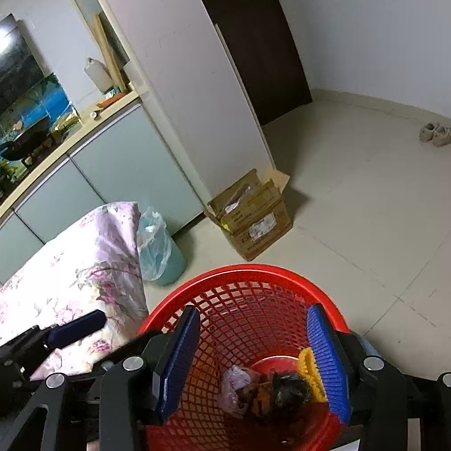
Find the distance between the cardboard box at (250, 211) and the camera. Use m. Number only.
1.039

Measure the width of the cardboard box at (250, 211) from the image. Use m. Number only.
0.305

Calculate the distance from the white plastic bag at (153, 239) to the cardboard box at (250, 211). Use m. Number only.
0.412

